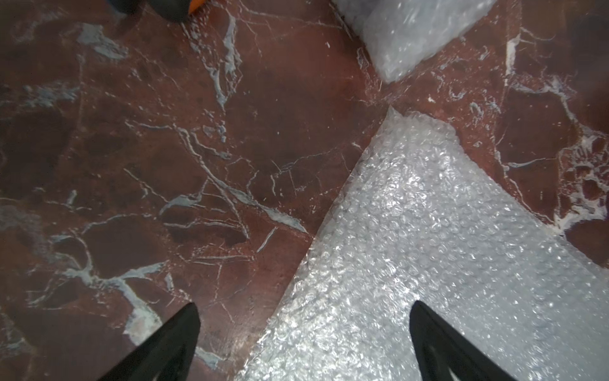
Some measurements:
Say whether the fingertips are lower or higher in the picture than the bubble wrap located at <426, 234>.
In the picture, the fingertips appear lower than the bubble wrap located at <426, 234>.

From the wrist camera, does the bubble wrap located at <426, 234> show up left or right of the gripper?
The bubble wrap located at <426, 234>? right.

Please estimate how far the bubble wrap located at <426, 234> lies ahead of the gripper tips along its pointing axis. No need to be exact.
3 inches from the fingertips.

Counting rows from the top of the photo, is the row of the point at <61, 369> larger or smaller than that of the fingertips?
The row number is larger for the point at <61, 369>.

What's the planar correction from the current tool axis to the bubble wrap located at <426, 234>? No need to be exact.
Shift 4 inches to the right and 1 inch down.

